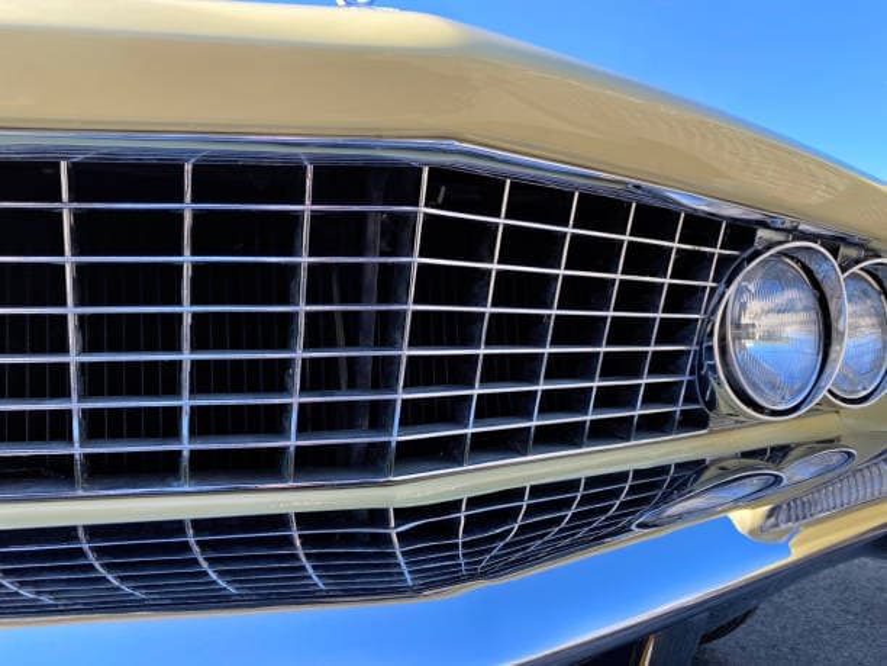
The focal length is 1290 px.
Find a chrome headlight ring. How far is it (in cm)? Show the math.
Pixel: (719, 343)
Opposite edges: (721, 412), (828, 253)
Apparent size = √((828 - 721)² + (412 - 253)²) = 192 px
Actual size ≈ 16.5 cm
Depth = focal length · actual size / apparent size = 1290 · 16.5 / 192 = 110.9 cm
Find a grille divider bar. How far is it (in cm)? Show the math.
Pixel: (73, 324)
Opposite edges: (64, 161), (78, 489)
Apparent size = √((78 - 64)² + (489 - 161)²) = 328 px
Actual size ≈ 22.1 cm
Depth = focal length · actual size / apparent size = 1290 · 22.1 / 328 = 86.9 cm
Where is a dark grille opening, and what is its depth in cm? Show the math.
Pixel: (247, 183)
Opposite edges: (192, 183), (303, 183)
Apparent size = 303 - 192 = 111 px
Actual size ≈ 8.1 cm
Depth = focal length · actual size / apparent size = 1290 · 8.1 / 111 = 94.1 cm
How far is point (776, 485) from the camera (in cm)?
104.4
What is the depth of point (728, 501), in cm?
100.1
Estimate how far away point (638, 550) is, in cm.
92.5
